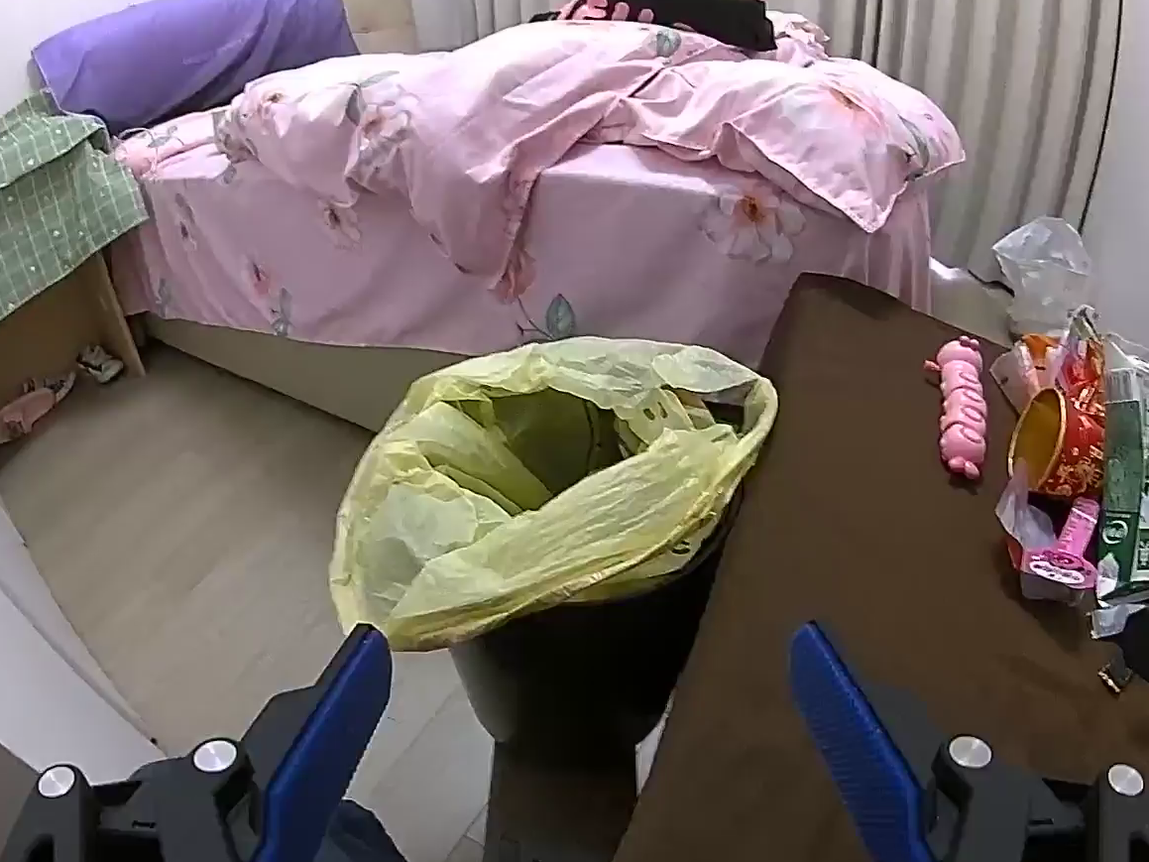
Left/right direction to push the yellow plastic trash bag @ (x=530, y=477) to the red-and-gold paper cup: right.
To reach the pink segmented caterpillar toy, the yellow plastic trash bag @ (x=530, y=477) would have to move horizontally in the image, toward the right.
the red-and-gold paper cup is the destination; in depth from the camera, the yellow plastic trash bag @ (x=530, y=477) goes closer
